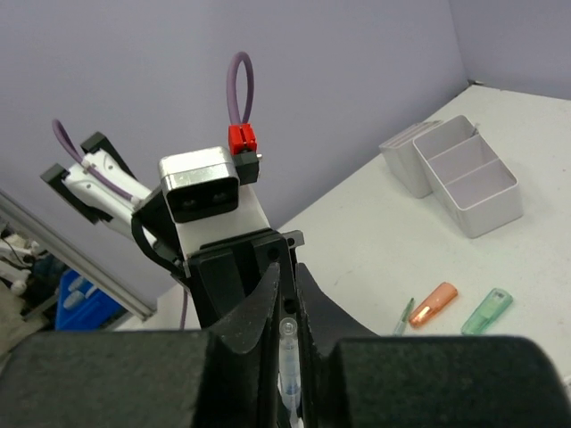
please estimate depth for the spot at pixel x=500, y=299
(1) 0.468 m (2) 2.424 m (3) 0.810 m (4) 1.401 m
1
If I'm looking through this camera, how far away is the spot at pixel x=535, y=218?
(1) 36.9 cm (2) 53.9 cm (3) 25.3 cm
2
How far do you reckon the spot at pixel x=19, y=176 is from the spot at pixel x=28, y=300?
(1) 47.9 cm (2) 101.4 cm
2
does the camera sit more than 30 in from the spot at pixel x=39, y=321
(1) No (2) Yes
2
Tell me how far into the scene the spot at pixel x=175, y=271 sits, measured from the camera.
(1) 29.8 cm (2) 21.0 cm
1
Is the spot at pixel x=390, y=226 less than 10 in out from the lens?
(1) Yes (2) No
2
